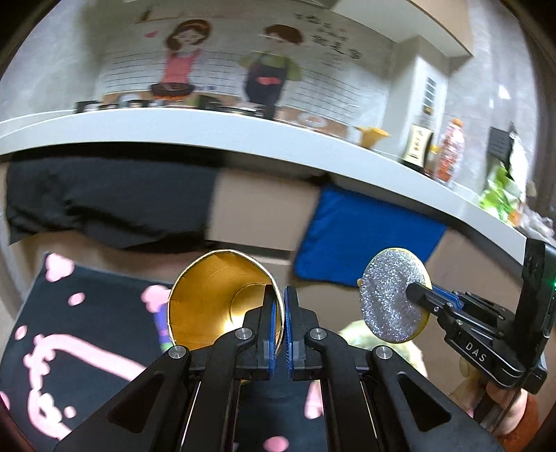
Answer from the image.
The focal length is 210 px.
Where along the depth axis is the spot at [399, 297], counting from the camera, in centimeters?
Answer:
19.1 cm.
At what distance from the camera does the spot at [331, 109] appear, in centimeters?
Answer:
78.2 cm.
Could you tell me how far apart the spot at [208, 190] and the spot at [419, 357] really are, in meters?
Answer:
0.525 m.
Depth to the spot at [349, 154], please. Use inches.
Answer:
11.8 in.
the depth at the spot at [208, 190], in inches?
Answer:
11.7 in.
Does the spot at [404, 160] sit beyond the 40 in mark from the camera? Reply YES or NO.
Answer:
NO.
